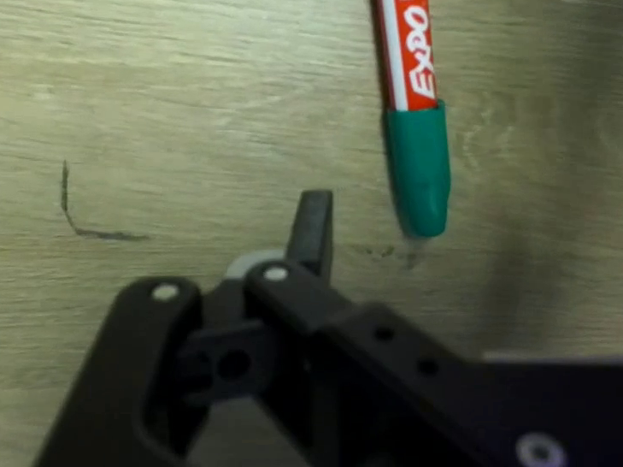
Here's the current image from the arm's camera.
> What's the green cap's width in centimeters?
2.1 centimetres
